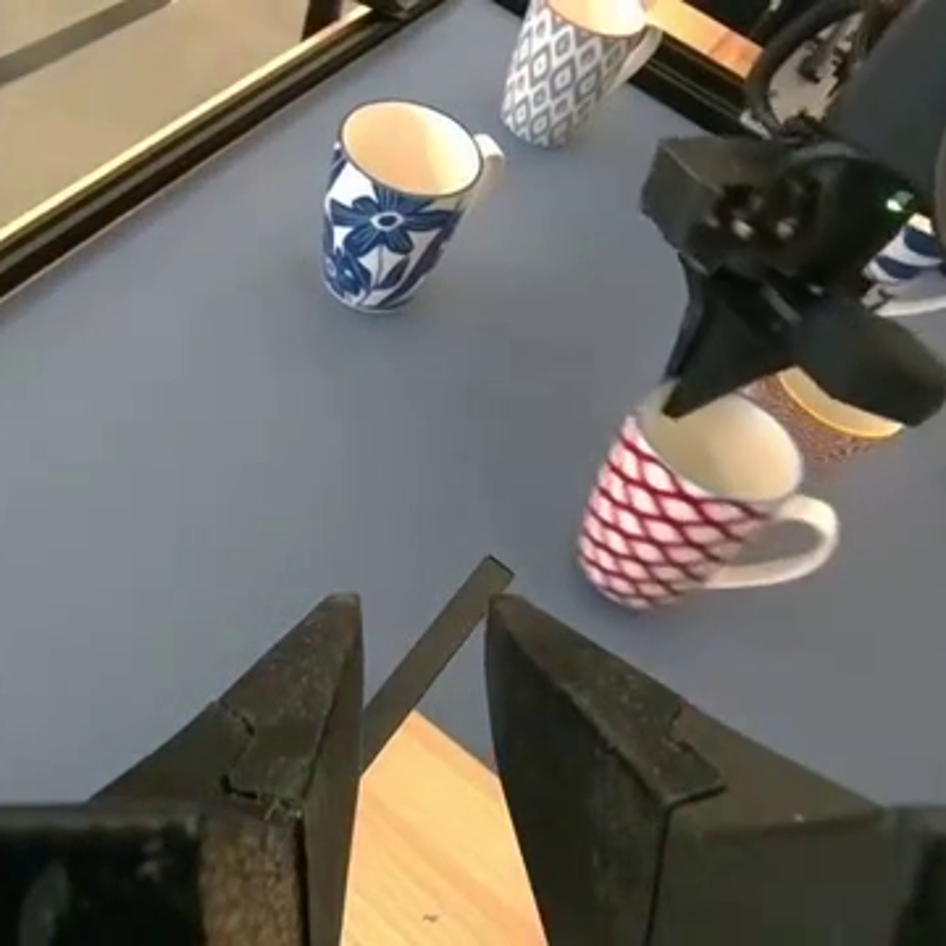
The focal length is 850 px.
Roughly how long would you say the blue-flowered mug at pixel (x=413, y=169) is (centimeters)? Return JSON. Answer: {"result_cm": 12.6}
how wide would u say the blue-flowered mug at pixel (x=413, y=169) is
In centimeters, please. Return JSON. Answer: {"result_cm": 7.9}
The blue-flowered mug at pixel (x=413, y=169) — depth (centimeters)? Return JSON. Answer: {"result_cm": 50.8}
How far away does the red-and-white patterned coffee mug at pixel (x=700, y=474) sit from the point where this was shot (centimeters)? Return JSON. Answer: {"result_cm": 42.4}
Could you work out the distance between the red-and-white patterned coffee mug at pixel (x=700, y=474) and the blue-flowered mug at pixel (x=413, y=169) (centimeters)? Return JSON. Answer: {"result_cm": 24.3}
